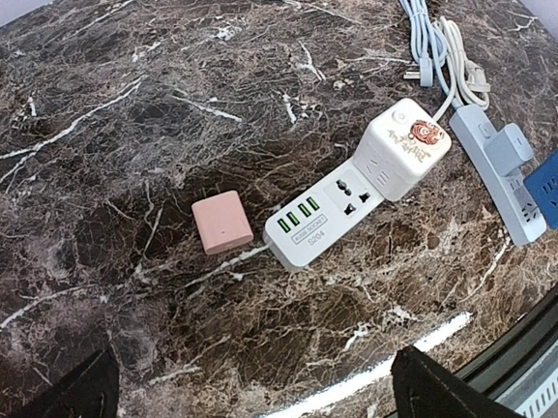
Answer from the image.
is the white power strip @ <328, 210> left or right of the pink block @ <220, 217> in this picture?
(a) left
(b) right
(b) right
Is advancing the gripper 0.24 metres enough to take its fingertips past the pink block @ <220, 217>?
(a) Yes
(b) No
(a) Yes
